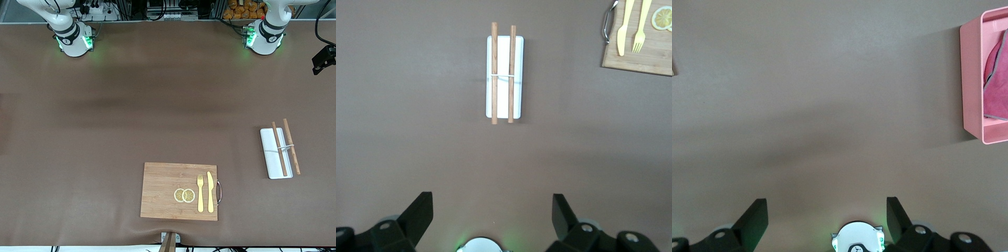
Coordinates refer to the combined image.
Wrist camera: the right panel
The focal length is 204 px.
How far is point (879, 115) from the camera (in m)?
0.61
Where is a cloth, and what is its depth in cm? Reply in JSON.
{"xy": [997, 84], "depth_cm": 56.4}
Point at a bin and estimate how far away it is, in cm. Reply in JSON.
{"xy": [971, 78], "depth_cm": 52.7}
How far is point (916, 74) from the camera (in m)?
0.58
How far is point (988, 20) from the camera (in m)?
0.53
